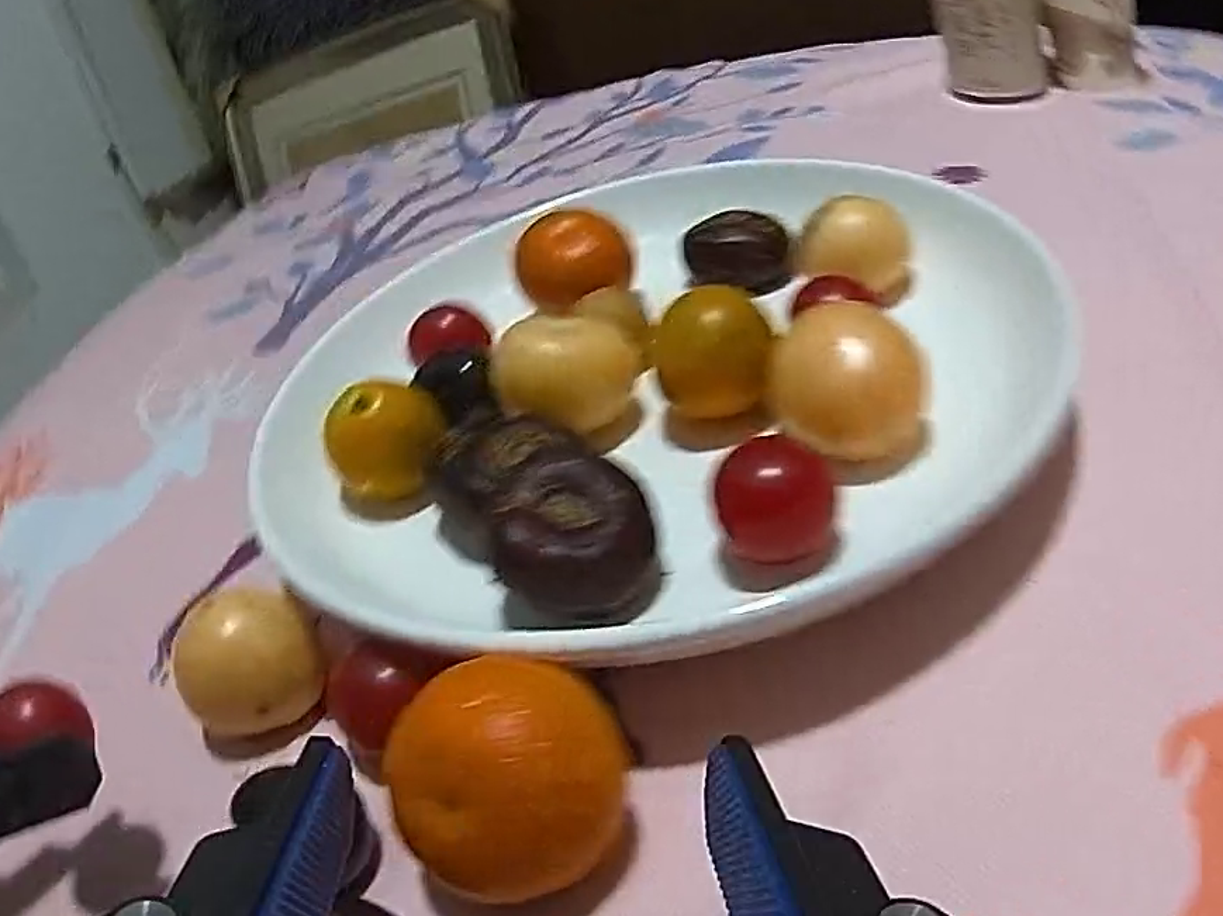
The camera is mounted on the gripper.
### Any idea how wide the orange is? No need to be exact.
2in.

### what is distance of the orange to the camera
No need to be exact.
6in.

